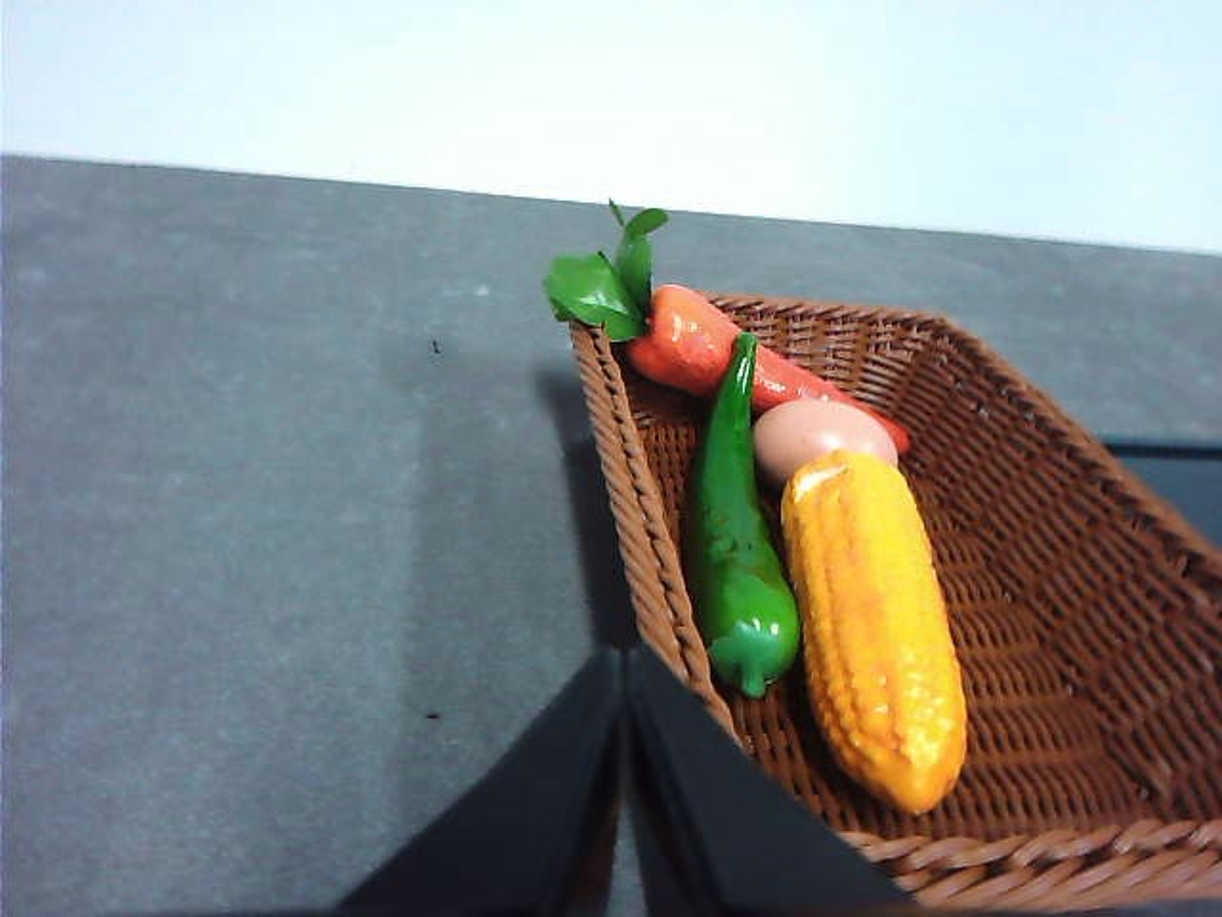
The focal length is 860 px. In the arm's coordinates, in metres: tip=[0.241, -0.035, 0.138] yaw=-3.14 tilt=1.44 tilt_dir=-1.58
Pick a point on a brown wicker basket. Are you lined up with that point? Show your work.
Brown wicker basket: pixel (1072, 574)
Where the gripper would land if it went straight down: below the picture
Gap right in the picture ≈ 0.174 m
Gap up in the picture ≈ 0.168 m
Picture right, in the arm's axes = (cos(yaw), sin(yaw)) = (cos(-3.14), sin(-3.14)) = (-1.000, -0.002)
Picture up, in the arm's axes = (-sin(yaw), cos(yaw)) = (0.002, -1.000)
Move = gap right × picture right + gap up × picture up = 0.174 × (-1.000, -0.002) + 0.168 × (0.002, -1.000) = (-0.174, -0.168) m
New position = tip + move = (0.241, -0.035) + (-0.174, -0.168) = (0.067, -0.203) m
Distance to move = √((-0.174)² + (-0.168)²) = 0.242 m
Lined up (within 0.02 m)? 0.242 ≥ 0.02, so no
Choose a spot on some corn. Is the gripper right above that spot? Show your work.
Corn: pixel (873, 629)
Where the gripper would land if it went straight down: below the picture
Gap right in the picture ≈ 0.077 m
Gap up in the picture ≈ 0.100 m
Picture right, in the arm's axes = (cos(yaw), sin(yaw)) = (cos(-3.14), sin(-3.14)) = (-1.000, -0.002)
Picture up, in the arm's axes = (-sin(yaw), cos(yaw)) = (0.002, -1.000)
Move = gap right × picture right + gap up × picture up = 0.077 × (-1.000, -0.002) + 0.100 × (0.002, -1.000) = (-0.077, -0.100) m
New position = tip + move = (0.241, -0.035) + (-0.077, -0.100) = (0.164, -0.135) m
Distance to move = √((-0.077)² + (-0.100)²) = 0.126 m
Lined up (within 0.02 m)? 0.126 ≥ 0.02, so no
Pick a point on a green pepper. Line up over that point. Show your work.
Green pepper: pixel (737, 537)
Where the gripper would land if it went straight down: below the picture
Gap right in the picture ≈ 0.046 m
Gap up in the picture ≈ 0.152 m
Picture right, in the arm's axes = (cos(yaw), sin(yaw)) = (cos(-3.14), sin(-3.14)) = (-1.000, -0.002)
Picture up, in the arm's axes = (-sin(yaw), cos(yaw)) = (0.002, -1.000)
Move = gap right × picture right + gap up × picture up = 0.046 × (-1.000, -0.002) + 0.152 × (0.002, -1.000) = (-0.046, -0.152) m
New position = tip + move = (0.241, -0.035) + (-0.046, -0.152) = (0.195, -0.187) m
Distance to move = √((-0.046)² + (-0.152)²) = 0.159 m
Lined up before the move (within 0.02 m)? 0.159 ≥ 0.02, so no
